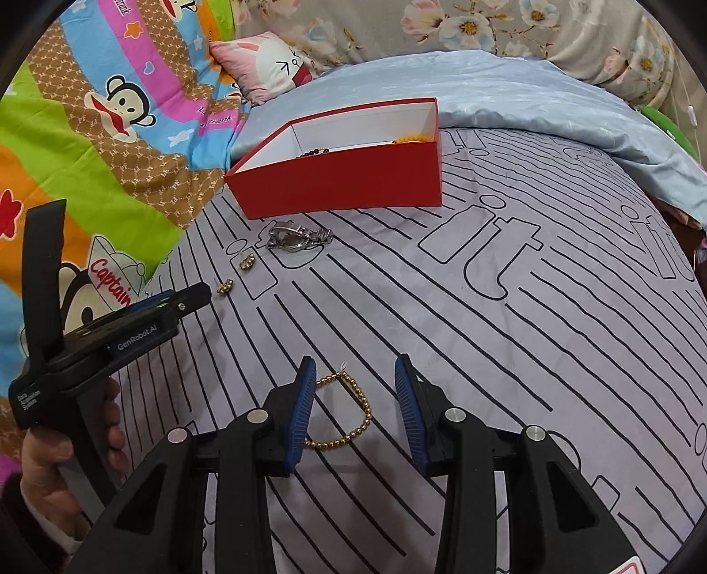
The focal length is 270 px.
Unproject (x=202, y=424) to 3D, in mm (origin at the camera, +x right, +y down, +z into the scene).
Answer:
(-111, 93, 162)

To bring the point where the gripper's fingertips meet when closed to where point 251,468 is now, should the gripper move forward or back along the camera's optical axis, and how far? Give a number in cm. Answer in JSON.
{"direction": "back", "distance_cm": 7.3}

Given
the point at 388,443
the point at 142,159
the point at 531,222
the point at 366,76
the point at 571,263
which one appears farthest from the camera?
the point at 366,76

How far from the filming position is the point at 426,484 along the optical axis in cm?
11.4

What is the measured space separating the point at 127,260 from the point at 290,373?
316mm

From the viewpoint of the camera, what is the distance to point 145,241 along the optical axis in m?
0.32

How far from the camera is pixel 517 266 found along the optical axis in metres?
0.18

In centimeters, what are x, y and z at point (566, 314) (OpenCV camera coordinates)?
(14.2, 1.1, 14.4)

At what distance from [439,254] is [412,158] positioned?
0.08m

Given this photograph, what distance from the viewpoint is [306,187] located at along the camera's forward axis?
252 millimetres

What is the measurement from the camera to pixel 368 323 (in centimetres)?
18.3

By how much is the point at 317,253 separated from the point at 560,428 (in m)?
0.23

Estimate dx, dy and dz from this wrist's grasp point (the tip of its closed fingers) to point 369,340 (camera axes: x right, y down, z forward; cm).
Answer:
(0.8, -0.9, 4.6)

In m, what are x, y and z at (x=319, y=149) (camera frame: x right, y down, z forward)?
(-0.055, -0.232, 0.385)

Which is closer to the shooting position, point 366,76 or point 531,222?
point 531,222

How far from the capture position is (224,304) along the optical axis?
230 millimetres

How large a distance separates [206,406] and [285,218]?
0.676 feet

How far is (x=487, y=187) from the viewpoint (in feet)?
0.78

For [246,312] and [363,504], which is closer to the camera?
[363,504]

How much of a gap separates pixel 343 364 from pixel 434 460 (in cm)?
11.0

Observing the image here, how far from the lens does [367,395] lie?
15.3cm

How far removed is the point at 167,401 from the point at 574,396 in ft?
0.97

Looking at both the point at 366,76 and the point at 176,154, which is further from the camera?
the point at 366,76

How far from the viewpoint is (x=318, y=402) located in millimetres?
157

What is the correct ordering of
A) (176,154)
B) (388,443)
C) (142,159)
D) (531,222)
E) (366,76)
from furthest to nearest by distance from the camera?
(366,76) > (176,154) > (142,159) > (531,222) > (388,443)

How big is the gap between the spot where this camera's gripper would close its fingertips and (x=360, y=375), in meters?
0.04

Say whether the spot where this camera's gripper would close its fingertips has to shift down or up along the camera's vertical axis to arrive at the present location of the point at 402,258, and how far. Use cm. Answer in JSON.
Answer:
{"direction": "up", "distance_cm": 6.6}
